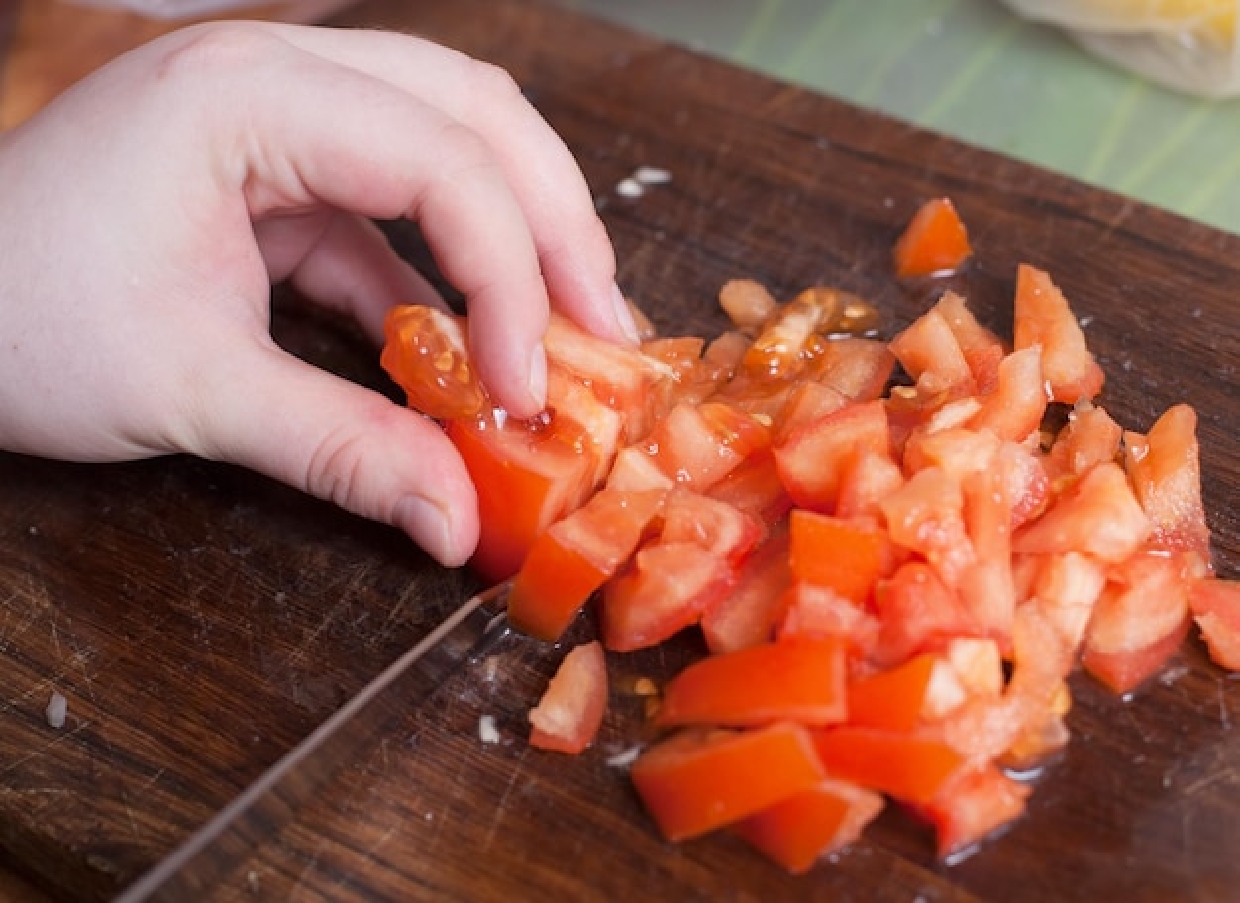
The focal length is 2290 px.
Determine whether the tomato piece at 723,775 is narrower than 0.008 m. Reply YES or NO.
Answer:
NO
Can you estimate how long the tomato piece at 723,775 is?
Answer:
0.035 m
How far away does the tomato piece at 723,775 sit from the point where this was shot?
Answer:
0.439 m
